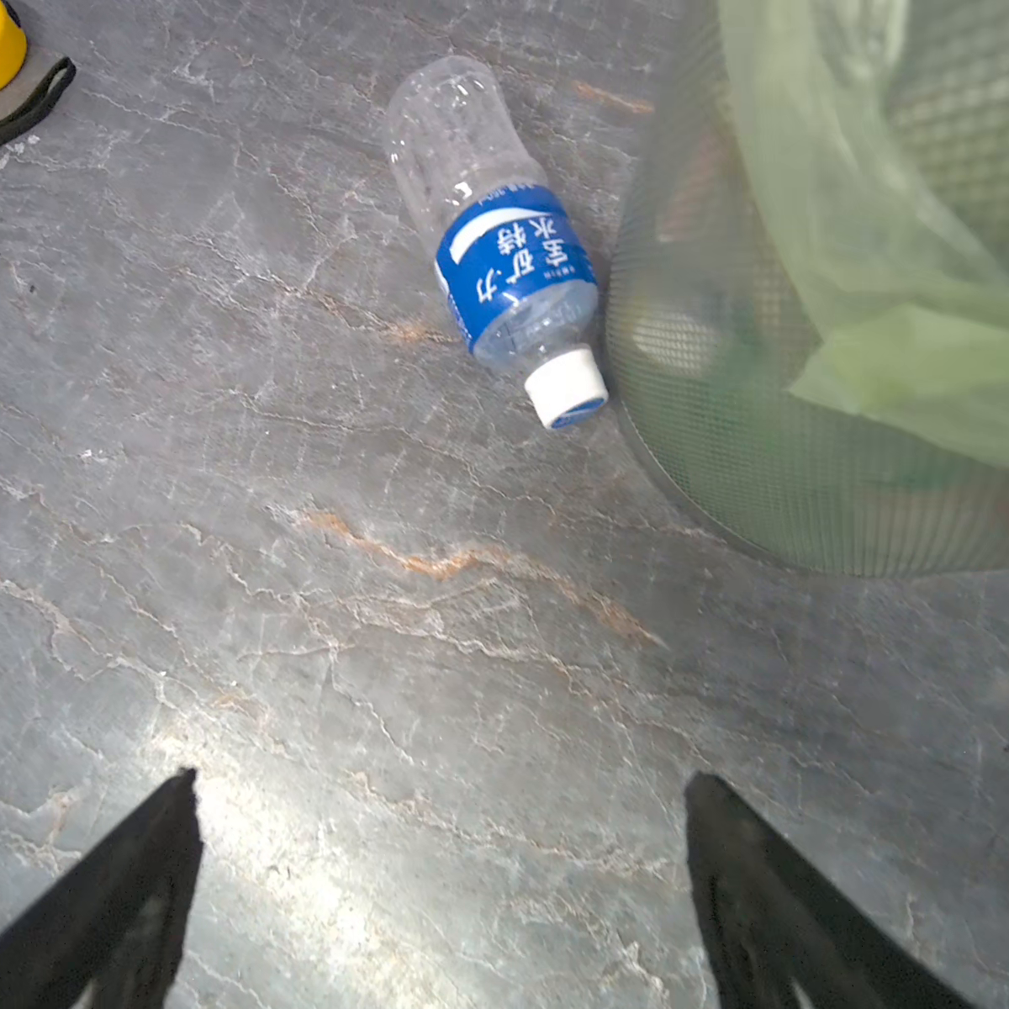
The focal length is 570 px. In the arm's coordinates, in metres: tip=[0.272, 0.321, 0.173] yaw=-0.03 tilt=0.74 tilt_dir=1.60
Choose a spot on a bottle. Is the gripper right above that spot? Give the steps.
Bottle: at (499, 236)
Going straight down, the gripper lands at: (467, 720)
Error right in the image ≈ 0.014 m
Error up in the image ≈ 0.179 m
Image right, in the arm's axes = (cos(yaw), sin(yaw)) = (cos(-0.03), sin(-0.03)) = (1.000, -0.030)
Image up, in the arm's axes = (-sin(yaw), cos(yaw)) = (0.030, 1.000)
Move = error right × image right + error up × image up = 0.014 × (1.000, -0.030) + 0.179 × (0.030, 1.000) = (0.019, 0.179) m
New position = tip + move = (0.272, 0.321) + (0.019, 0.179) = (0.291, 0.500) m
Distance to move = √(0.019² + 0.179²) = 0.180 m
Lined up (within 0.02 m)? 0.180 ≥ 0.02, so no
